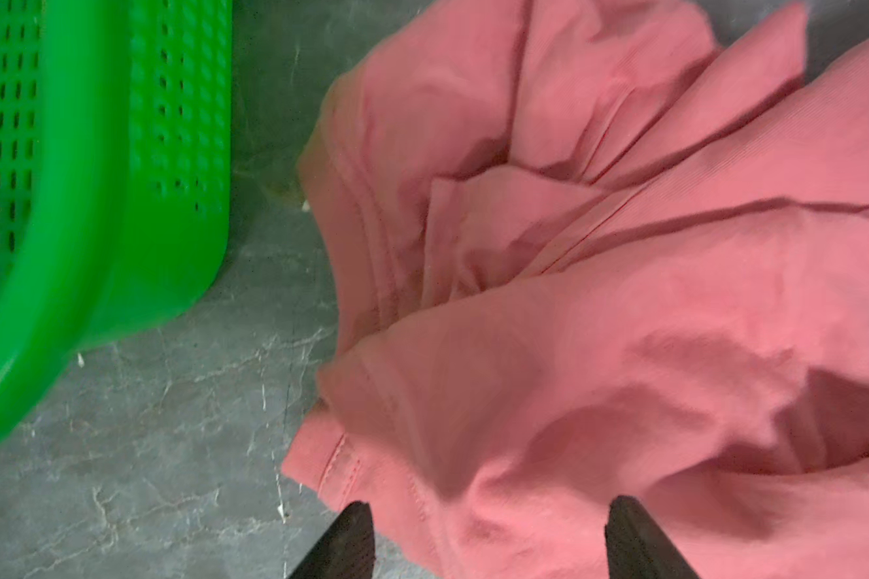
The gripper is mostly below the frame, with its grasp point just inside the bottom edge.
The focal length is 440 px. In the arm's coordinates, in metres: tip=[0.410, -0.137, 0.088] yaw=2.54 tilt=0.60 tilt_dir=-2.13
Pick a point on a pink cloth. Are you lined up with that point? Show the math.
Pink cloth: pixel (720, 291)
Spot straight below the gripper: (491, 485)
Error right in the picture ≈ 0.074 m
Error up in the picture ≈ 0.055 m
Picture right, in the arm's axes = (cos(yaw), sin(yaw)) = (cos(2.54), sin(2.54)) = (-0.824, 0.566)
Picture up, in the arm's axes = (-sin(yaw), cos(yaw)) = (-0.566, -0.824)
Move = error right × picture right + error up × picture up = 0.074 × (-0.824, 0.566) + 0.055 × (-0.566, -0.824) = (-0.092, -0.003) m
New position = tip + move = (0.410, -0.137) + (-0.092, -0.003) = (0.318, -0.140) m
Length of the move = √((-0.092)² + (-0.003)²) = 0.092 m
Lined up (within 0.02 m)? 0.092 ≥ 0.02, so no
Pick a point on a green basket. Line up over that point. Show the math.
Green basket: pixel (48, 142)
Spot straight below the gripper: (491, 485)
Error right in the picture ≈ -0.083 m
Error up in the picture ≈ 0.075 m
Picture right, in the arm's axes = (cos(yaw), sin(yaw)) = (cos(2.54), sin(2.54)) = (-0.824, 0.566)
Picture up, in the arm's axes = (-sin(yaw), cos(yaw)) = (-0.566, -0.824)
Move = error right × picture right + error up × picture up = -0.083 × (-0.824, 0.566) + 0.075 × (-0.566, -0.824) = (0.026, -0.109) m
New position = tip + move = (0.410, -0.137) + (0.026, -0.109) = (0.436, -0.246) m
Length of the move = √(0.026² + (-0.109)²) = 0.112 m
Lined up to begin with (within 0.02 m)? 0.112 ≥ 0.02, so no
